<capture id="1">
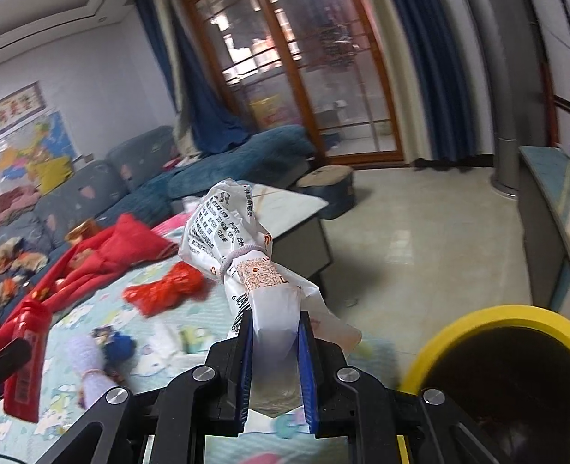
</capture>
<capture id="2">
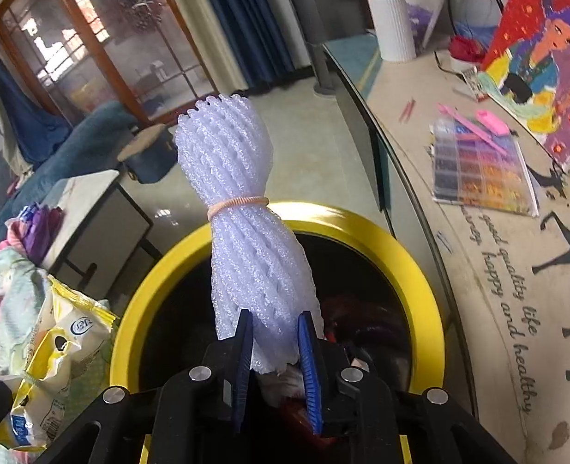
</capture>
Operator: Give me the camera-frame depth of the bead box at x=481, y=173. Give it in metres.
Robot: around 0.28 m
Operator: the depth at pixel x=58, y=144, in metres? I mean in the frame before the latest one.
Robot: around 2.17 m
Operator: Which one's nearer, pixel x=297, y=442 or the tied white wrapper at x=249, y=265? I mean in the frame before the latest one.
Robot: the tied white wrapper at x=249, y=265
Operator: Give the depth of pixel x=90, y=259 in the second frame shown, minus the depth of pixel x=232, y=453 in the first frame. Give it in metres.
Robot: 0.55 m
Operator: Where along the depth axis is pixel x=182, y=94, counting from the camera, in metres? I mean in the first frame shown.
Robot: around 2.30 m
